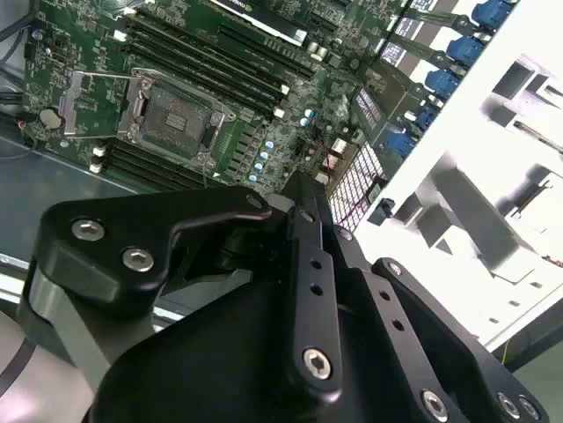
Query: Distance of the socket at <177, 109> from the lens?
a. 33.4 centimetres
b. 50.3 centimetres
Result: a
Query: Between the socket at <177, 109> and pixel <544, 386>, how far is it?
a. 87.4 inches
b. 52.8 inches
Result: a
